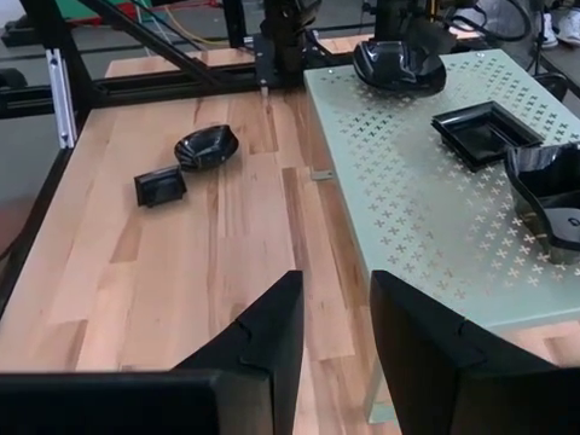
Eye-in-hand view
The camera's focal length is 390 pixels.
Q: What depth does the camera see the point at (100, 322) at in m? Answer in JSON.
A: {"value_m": 0.409}
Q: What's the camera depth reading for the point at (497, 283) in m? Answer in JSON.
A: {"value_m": 0.235}
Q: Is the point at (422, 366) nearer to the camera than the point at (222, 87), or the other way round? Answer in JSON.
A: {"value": "point at (422, 366)"}
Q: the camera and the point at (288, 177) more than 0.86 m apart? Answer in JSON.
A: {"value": false}
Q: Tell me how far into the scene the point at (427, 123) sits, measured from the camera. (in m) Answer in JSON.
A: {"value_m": 0.350}
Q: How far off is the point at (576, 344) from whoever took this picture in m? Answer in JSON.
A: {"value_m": 0.354}
